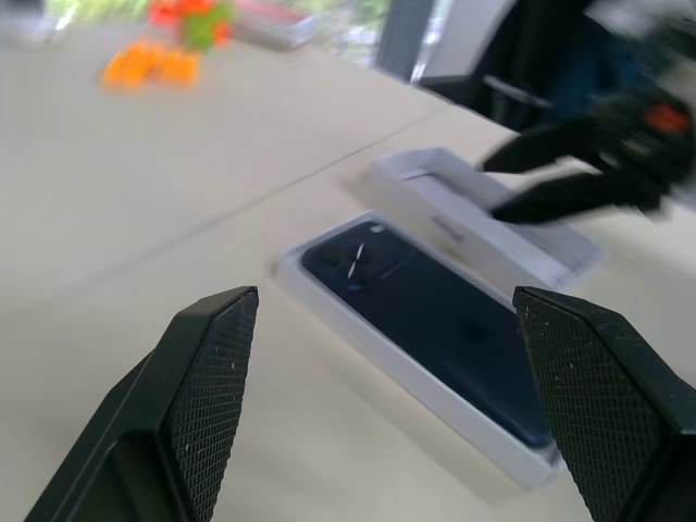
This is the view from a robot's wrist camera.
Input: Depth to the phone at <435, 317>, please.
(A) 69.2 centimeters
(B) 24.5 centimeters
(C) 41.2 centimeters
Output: (B)
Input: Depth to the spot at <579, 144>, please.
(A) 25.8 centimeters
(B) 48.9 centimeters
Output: (A)
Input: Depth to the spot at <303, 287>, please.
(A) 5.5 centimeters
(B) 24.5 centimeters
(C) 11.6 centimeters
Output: (B)
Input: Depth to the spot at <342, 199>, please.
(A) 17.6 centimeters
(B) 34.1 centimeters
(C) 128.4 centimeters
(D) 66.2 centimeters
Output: (B)
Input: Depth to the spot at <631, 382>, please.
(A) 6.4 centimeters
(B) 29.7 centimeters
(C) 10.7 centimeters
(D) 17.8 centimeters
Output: (A)
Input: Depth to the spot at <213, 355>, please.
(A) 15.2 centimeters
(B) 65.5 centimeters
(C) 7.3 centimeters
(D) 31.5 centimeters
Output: (C)
